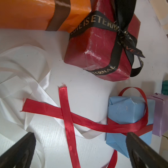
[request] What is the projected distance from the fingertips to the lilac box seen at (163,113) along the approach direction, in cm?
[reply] approximately 19.8 centimetres
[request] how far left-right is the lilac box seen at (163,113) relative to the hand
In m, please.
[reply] right by 0.303 metres
